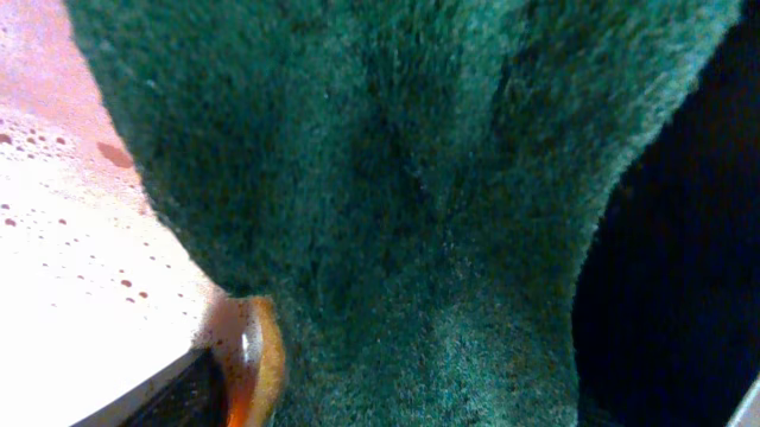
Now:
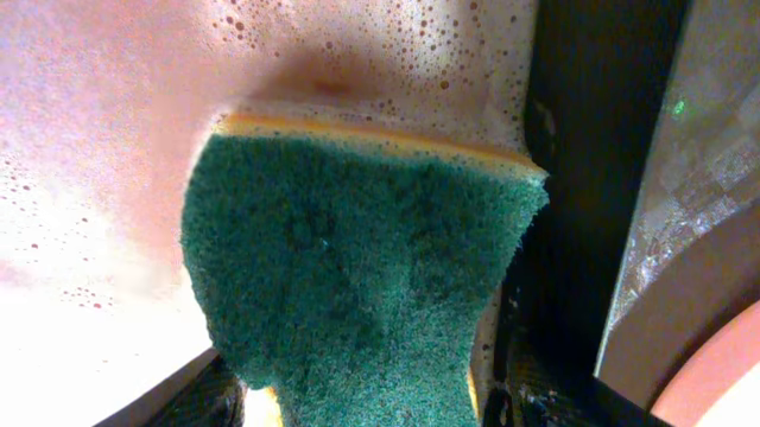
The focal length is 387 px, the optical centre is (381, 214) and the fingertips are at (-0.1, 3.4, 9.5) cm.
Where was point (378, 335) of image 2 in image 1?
[428, 218]
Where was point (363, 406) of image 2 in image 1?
[401, 329]
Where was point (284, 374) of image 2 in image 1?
[277, 267]
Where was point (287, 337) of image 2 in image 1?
[281, 200]
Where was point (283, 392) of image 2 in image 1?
[279, 303]
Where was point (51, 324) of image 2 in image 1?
out of view
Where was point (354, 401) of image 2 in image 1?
[389, 321]
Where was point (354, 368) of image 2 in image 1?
[391, 268]
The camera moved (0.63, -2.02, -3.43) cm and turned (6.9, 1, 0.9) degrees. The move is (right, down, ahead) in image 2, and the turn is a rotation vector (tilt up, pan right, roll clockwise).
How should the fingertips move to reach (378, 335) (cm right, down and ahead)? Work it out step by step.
In image 1: (428, 218)
Lens distortion: small
With the camera's turn undone = (428, 218) rotated by (-6.9, -1, -0.9) degrees = (422, 264)
Shift in y = 264 - 335 = -71 px
Pixels from centre = 264 - 214 = 50 px
Depth = (focal length · move down - pixels from centre · move ahead) / shift = (387 · (-2.02) - 50 · (-3.43)) / (-71) = (-781.74 - (-171.5)) / (-71) = -610.24 / (-71) = 8.6 cm
Right of the camera = (x - centre x) · depth / focal length = (378 - 381) · 8.6 / 387 = -0.1 cm
Down from the camera = (y - centre y) · depth / focal length = (335 - 214) · 8.6 / 387 = 2.7 cm
Offset = (right, down, depth) - fingertips = (-0.1, 2.7, 8.6) - (-0.1, 3.4, 9.5) = (0.0, -0.7, -0.9) cm
Between the fingers? maybe
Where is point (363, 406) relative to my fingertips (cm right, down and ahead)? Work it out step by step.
In image 1: (401, 329)
Lens distortion: small
With the camera's turn undone = (401, 329) rotated by (-6.9, -1, -0.9) degrees = (397, 381)
Shift in x = 397 - 363 = 34 px
Pixels from centre = 397 - 381 = 16 px
Depth = (focal length · move right - pixels from centre · move ahead) / shift = (387 · 0.63 - 16 · (-3.43)) / 34 = (243.81 - (-54.88)) / 34 = 298.69 / 34 = 8.8 cm
Right of the camera = (x - centre x) · depth / focal length = (363 - 381) · 8.8 / 387 = -0.4 cm
Down from the camera = (y - centre y) · depth / focal length = (406 - 214) · 8.8 / 387 = 4.4 cm
Offset = (right, down, depth) - fingertips = (-0.4, 4.4, 8.8) - (-0.1, 3.4, 9.5) = (-0.3, 1.0, -0.7) cm
Between the fingers? yes
